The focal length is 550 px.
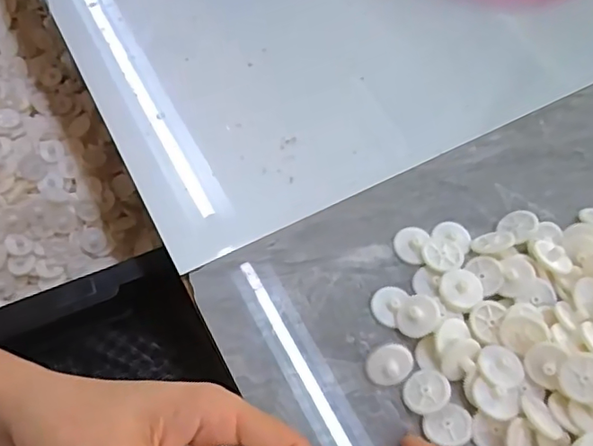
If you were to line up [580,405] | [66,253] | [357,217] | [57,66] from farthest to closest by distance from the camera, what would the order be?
[57,66]
[66,253]
[357,217]
[580,405]

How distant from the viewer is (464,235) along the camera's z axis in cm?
30.4

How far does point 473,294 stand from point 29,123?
0.420 metres

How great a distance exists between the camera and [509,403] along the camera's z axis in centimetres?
24.9

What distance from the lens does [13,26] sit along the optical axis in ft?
1.914

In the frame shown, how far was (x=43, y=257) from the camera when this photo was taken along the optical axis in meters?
0.456

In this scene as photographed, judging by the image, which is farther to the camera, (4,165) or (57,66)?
(57,66)

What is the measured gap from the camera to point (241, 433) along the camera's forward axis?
8.49 inches

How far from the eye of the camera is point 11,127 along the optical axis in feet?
1.600

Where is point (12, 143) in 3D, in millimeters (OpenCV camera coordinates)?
(-246, -69, 473)

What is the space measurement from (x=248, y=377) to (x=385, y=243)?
0.337ft

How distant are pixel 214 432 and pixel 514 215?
0.200 meters

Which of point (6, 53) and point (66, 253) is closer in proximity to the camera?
point (66, 253)

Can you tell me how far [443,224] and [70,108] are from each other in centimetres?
39.6

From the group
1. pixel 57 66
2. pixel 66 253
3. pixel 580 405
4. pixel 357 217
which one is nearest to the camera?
pixel 580 405

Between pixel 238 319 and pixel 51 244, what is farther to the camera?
pixel 51 244

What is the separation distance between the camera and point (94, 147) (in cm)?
49.0

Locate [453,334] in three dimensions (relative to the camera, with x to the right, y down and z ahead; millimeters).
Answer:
(76, 54, 265)

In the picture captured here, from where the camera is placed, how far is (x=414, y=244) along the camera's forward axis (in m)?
0.297

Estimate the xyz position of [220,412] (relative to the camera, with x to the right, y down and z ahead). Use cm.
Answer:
(-3.0, 7.5, 21.7)

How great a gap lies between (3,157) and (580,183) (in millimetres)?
439

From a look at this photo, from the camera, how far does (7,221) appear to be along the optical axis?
44.4 cm
